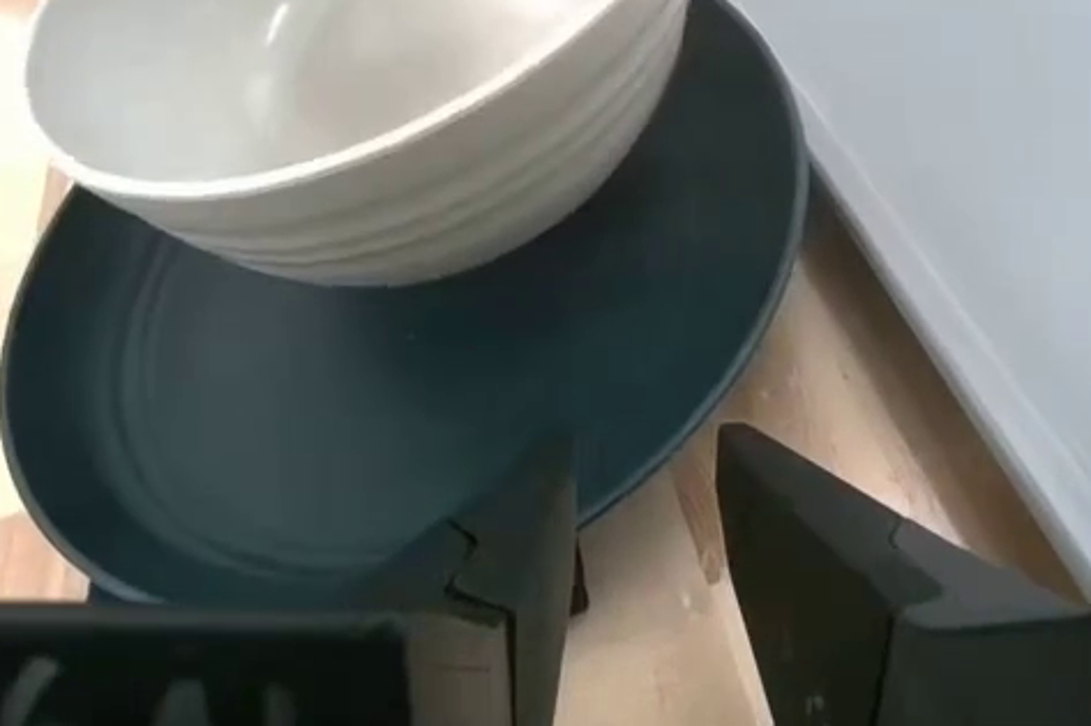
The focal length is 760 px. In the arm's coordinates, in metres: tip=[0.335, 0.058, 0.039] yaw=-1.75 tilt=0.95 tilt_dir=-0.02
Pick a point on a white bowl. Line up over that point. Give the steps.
White bowl: at (349, 84)
Where the gripper would land: (684, 556)
Gap right in the picture ≈ -0.075 m
Gap up in the picture ≈ 0.118 m
Picture right, in the arm's axes = (cos(yaw), sin(yaw)) = (cos(-1.75), sin(-1.75)) = (-0.178, -0.984)
Picture up, in the arm's axes = (-sin(yaw), cos(yaw)) = (0.984, -0.178)
Move = gap right · picture right + gap up · picture up = -0.075 · (-0.178, -0.984) + 0.118 · (0.984, -0.178) = (0.129, 0.053) m
Goal = tip + move = (0.335, 0.058) + (0.129, 0.053) = (0.464, 0.111) m
Length of the move = √(0.129² + 0.053²) = 0.139 m
Lined up before moving (within 0.02 m)? 0.139 ≥ 0.02, so no
